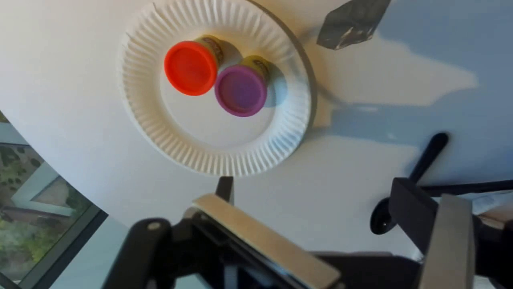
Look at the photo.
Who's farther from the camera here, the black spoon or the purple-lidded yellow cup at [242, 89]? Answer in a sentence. From the camera's viewpoint, the farther of the black spoon and the purple-lidded yellow cup at [242, 89] is the black spoon.
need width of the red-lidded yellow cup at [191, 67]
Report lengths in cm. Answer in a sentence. The physical width of the red-lidded yellow cup at [191, 67] comes out to 5.1 cm.
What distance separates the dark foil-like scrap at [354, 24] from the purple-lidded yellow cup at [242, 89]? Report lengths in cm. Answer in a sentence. The straight-line distance between the dark foil-like scrap and the purple-lidded yellow cup at [242, 89] is 11.9 cm.
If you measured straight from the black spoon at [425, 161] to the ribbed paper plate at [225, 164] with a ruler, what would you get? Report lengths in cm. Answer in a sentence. Measured in 3D, the distance from the black spoon to the ribbed paper plate is 23.9 cm.
